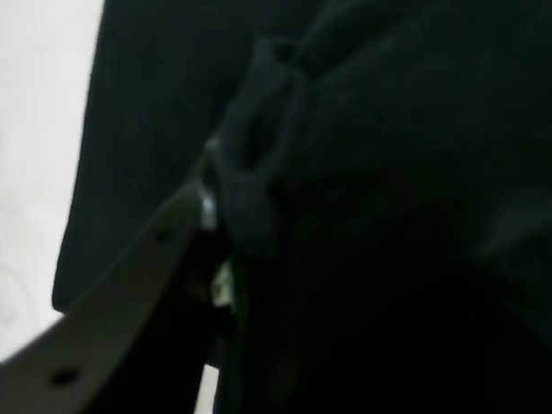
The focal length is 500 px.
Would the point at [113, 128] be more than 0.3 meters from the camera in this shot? no
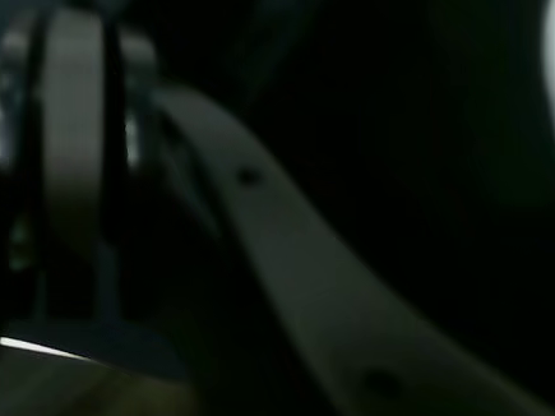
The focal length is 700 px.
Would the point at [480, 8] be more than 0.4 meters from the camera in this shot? no
